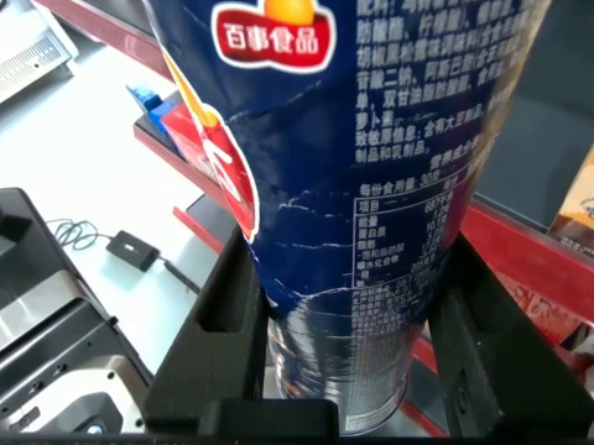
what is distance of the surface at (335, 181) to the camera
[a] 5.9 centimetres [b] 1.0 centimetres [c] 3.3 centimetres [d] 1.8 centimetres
a
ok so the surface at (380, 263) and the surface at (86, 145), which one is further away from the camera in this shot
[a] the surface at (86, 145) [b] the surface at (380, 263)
a
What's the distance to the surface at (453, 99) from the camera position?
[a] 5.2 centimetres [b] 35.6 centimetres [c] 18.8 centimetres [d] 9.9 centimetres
a
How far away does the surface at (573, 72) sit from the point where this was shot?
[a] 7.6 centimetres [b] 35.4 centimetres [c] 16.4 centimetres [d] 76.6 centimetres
b
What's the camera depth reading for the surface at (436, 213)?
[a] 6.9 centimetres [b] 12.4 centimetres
a
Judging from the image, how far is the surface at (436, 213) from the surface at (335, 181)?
2.1 centimetres
